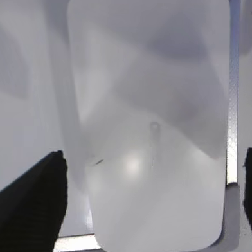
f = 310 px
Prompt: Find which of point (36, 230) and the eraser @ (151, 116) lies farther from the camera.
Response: eraser @ (151, 116)

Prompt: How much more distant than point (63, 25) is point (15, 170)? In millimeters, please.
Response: 34

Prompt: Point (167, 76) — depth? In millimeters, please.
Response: 129

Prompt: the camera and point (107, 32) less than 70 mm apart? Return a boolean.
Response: False

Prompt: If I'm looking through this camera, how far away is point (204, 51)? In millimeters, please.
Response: 125

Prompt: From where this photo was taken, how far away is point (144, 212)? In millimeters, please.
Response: 155

